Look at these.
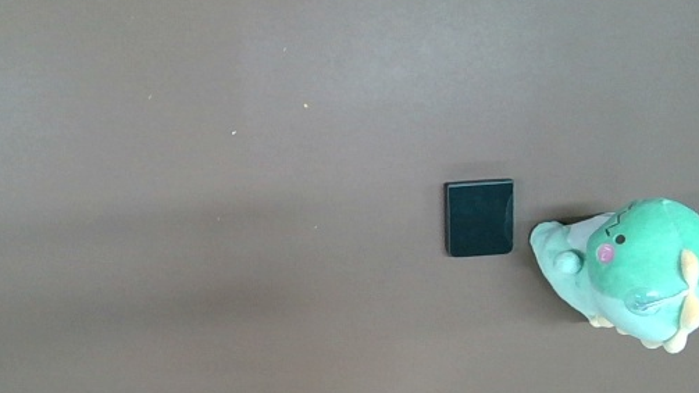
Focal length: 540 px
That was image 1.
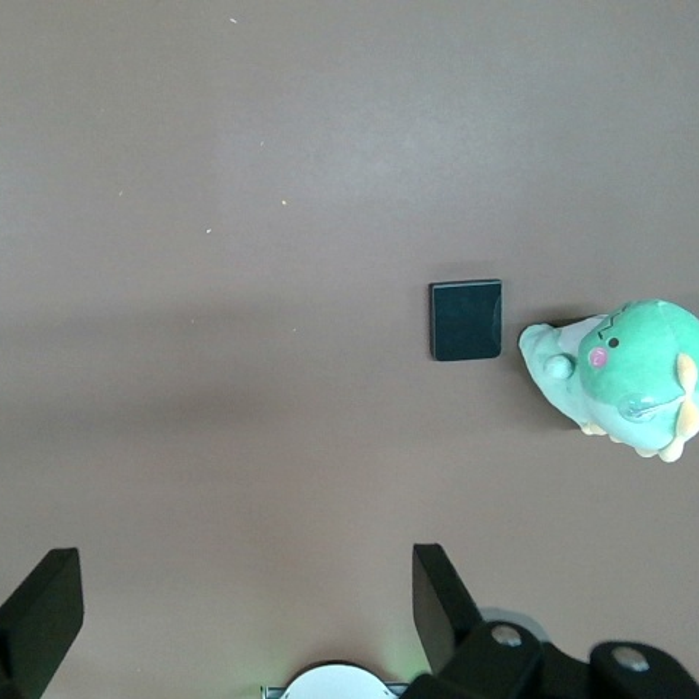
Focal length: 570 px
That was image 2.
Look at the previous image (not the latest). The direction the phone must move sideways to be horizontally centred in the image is left.
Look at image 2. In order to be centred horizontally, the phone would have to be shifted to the left.
